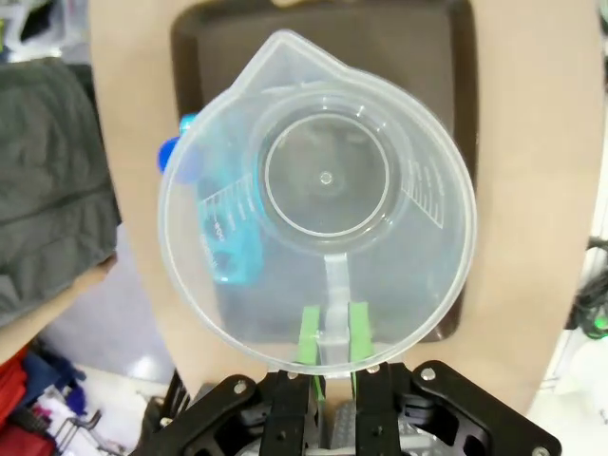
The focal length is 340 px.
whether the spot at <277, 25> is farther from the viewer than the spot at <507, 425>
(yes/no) Yes
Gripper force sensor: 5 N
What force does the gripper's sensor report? The gripper's force sensor reports 5 N.
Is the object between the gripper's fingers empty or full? It looks empty.
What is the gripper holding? a clear plastic measuring jug
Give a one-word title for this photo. Grasp
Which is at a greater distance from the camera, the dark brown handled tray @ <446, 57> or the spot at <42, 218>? spot at <42, 218>
